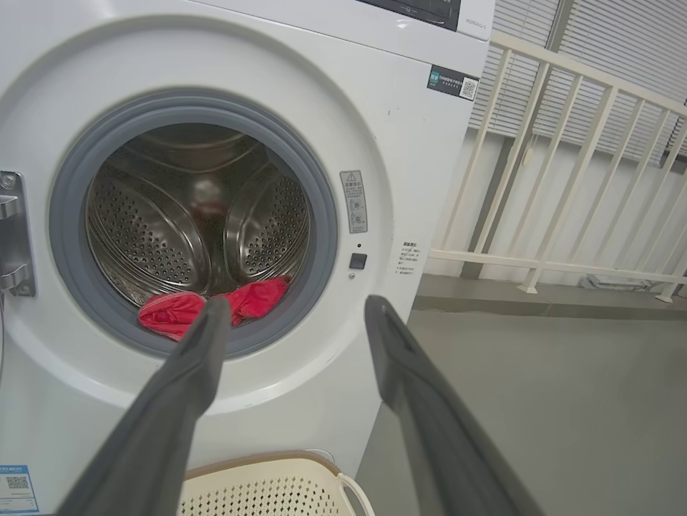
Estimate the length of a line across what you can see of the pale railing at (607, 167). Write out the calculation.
Real size ≈ 81.1 cm
Edges: (570, 271), (637, 85)
Apparent size = √((637 − 570)² + (271 − 85)²) = 198 px
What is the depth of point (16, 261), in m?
0.362
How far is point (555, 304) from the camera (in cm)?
146.8
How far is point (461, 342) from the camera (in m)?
1.176
